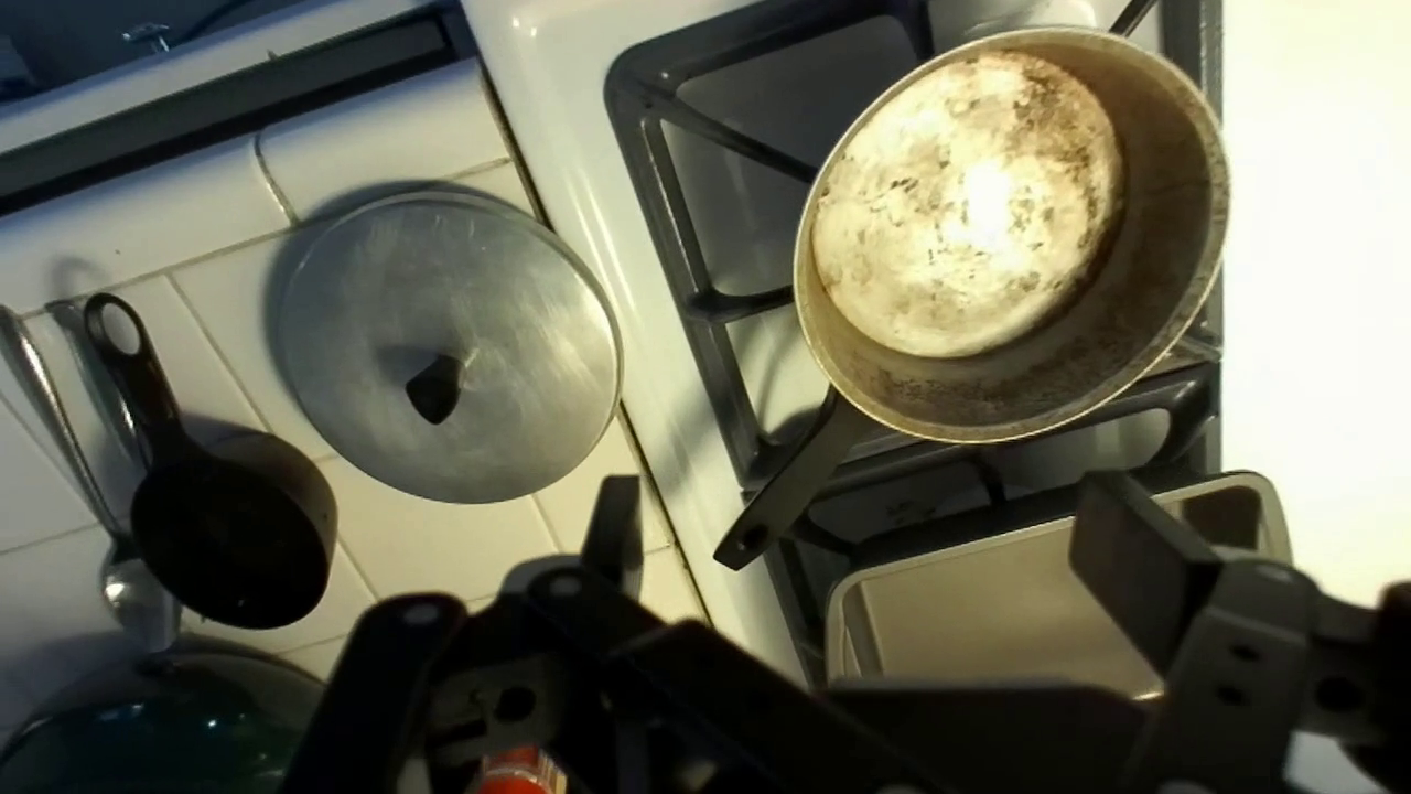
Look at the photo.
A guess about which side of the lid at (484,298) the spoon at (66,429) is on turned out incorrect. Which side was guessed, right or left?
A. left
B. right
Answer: B. right
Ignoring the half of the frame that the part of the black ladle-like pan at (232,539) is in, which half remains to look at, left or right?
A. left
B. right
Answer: B. right
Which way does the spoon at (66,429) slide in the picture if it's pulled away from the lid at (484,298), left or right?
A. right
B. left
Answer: B. left
